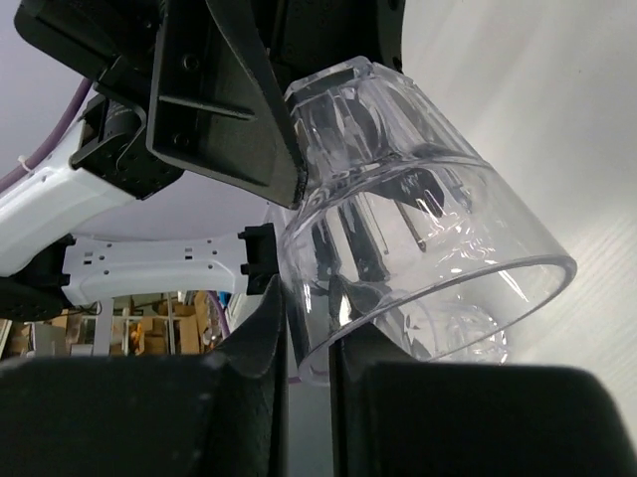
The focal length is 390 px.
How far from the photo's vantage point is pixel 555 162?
29.7 cm

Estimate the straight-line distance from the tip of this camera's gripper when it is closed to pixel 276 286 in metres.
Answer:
0.02

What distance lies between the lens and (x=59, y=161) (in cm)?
28.3

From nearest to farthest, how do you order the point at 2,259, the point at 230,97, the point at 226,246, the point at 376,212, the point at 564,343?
1. the point at 376,212
2. the point at 230,97
3. the point at 564,343
4. the point at 2,259
5. the point at 226,246

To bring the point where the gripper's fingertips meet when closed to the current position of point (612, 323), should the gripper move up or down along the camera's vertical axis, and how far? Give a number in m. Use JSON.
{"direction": "down", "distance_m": 0.038}

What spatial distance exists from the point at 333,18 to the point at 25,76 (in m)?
0.58

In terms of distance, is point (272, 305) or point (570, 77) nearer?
point (272, 305)

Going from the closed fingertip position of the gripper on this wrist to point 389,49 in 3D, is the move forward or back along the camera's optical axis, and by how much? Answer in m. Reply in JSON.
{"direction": "forward", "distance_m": 0.038}

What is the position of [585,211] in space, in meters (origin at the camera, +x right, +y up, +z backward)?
(0.189, 0.019, -0.274)

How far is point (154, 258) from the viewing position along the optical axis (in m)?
0.43

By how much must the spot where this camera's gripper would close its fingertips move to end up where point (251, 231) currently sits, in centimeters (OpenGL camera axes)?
(-8.2, 2.7, -33.3)

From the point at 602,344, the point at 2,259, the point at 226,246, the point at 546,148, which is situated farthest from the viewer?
the point at 226,246

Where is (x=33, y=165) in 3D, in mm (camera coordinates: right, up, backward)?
(-227, 58, -305)

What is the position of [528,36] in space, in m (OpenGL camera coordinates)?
(0.177, 0.172, -0.328)

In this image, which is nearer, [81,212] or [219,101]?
[219,101]

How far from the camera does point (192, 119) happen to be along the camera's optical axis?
0.513ft

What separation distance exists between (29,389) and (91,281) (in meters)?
0.43

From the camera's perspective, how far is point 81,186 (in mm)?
288

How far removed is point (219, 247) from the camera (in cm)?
45.9

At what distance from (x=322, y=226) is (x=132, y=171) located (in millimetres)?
217

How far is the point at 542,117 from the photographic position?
1.014 ft

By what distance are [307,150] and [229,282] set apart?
13.97 inches

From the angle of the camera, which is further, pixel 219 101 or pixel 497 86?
pixel 497 86

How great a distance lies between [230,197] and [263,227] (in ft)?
1.08

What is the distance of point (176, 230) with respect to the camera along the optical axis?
79.9 cm

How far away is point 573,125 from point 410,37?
253 millimetres

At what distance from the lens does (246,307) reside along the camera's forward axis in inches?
34.52
